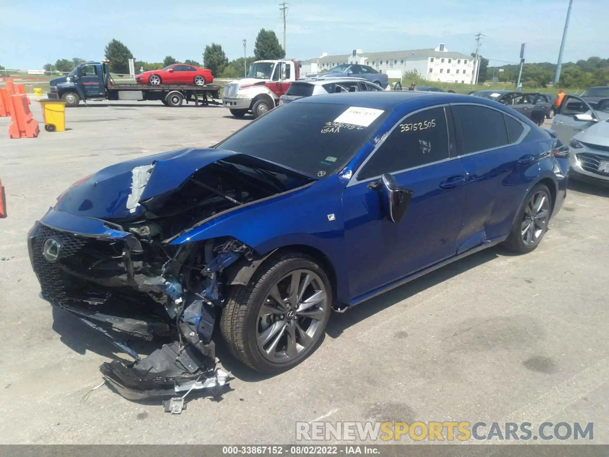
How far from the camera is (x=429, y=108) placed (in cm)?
396

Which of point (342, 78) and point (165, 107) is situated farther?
point (165, 107)

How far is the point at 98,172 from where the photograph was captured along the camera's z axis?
381 cm

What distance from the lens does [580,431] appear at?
2.72 meters

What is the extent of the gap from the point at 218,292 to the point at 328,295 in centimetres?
85

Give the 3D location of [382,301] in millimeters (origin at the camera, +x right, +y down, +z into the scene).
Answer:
(703, 657, 4168)

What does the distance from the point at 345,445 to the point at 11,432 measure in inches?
74.0

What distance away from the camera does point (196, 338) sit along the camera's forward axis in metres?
2.78

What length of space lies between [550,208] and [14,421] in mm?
5430

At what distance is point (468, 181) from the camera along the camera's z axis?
405 centimetres

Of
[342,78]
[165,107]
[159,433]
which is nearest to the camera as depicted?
[159,433]

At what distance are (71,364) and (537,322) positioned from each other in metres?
3.65

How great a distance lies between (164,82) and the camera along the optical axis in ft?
83.6

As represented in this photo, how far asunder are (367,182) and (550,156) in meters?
2.86

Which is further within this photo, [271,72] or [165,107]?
[165,107]

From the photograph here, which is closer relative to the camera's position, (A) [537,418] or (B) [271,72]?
(A) [537,418]

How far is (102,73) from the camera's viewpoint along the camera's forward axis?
22.7 m

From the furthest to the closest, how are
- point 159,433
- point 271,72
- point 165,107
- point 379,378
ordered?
1. point 165,107
2. point 271,72
3. point 379,378
4. point 159,433

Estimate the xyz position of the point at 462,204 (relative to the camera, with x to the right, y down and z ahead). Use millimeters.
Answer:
(1388, -208, 4047)

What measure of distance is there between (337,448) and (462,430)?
759 millimetres

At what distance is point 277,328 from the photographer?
10.1ft

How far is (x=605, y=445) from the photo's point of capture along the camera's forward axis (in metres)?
2.62

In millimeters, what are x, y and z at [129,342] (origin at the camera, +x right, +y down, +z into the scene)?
(-1286, 838, 3381)
